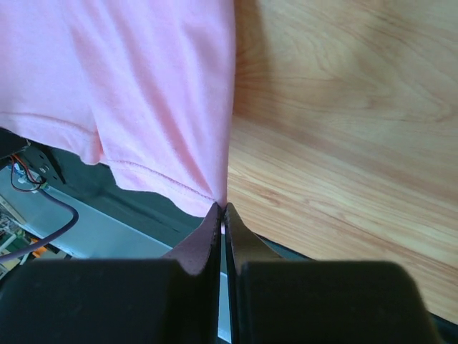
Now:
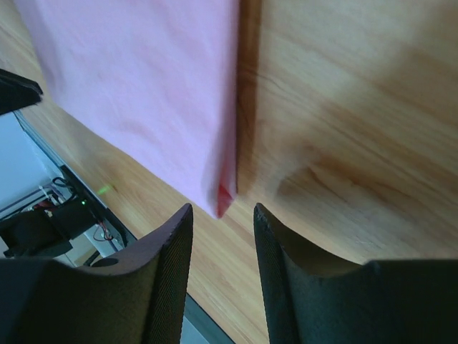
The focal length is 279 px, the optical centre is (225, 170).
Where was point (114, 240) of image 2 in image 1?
[46, 187]
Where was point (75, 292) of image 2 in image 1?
on the gripper
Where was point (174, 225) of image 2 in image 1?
on the gripper
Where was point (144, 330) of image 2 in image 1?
on the gripper
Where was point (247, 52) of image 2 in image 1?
moved
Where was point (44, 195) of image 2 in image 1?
out of view
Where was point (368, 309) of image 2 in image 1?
on the gripper
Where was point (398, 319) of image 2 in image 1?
on the gripper
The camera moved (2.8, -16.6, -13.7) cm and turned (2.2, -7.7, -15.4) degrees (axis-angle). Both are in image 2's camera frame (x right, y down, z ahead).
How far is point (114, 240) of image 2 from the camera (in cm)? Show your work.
Match in image 1: (46, 187)
Lens distortion: small
Corrected for the turn = (46, 187) rotated by (-2.2, 7.7, 15.4) degrees = (95, 156)
Disparity in y = 156 - 240 = -84 px
Pixels from centre = 156 - 170 = -14 px
Depth = (focal length · move down - pixels from centre · move ahead) / disparity = (279 · (-16.6) - (-14) · (-13.7)) / (-84) = (-4631.4 - 191.8) / (-84) = -4823.2 / (-84) = 57.4 cm
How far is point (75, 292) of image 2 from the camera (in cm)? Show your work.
Match in image 1: it moves with the camera, so can't triangulate
Estimated depth ≈ 3.8 cm
